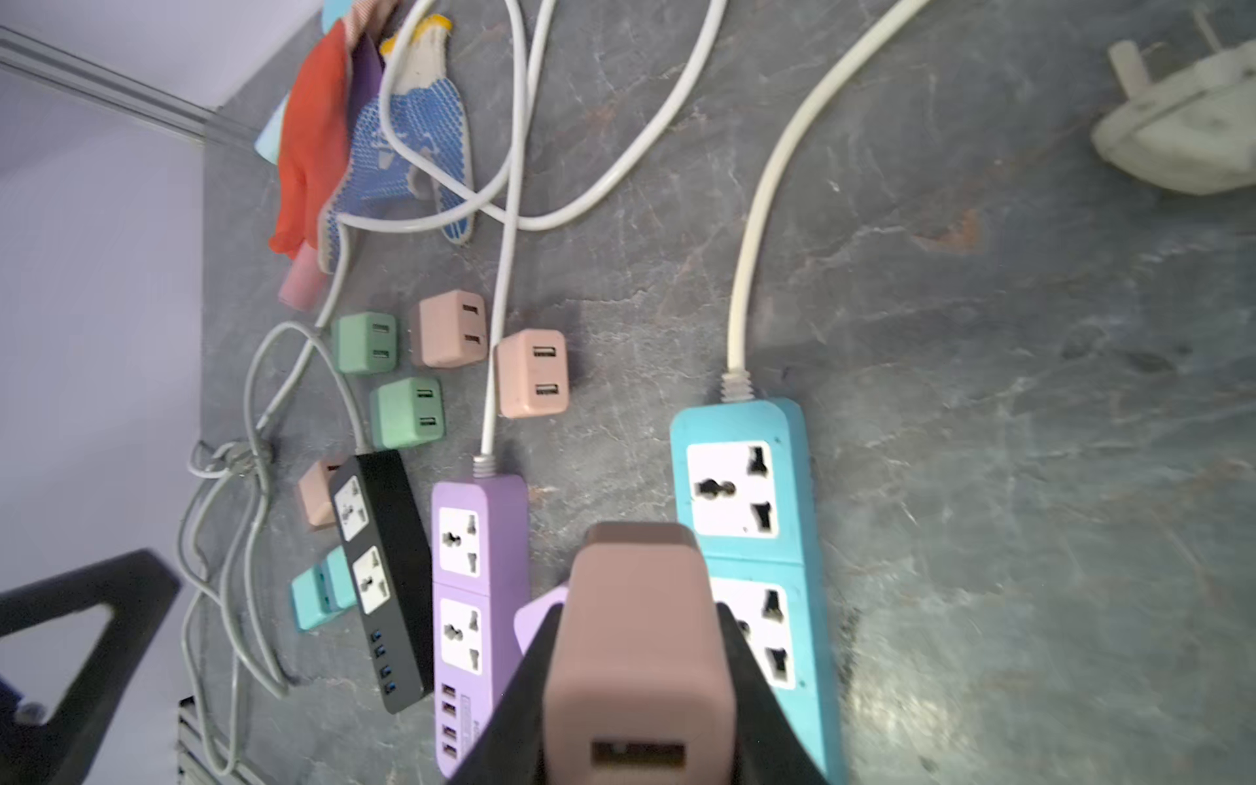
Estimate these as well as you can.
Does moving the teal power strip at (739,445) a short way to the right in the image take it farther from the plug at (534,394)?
yes
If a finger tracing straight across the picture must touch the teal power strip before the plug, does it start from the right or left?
right
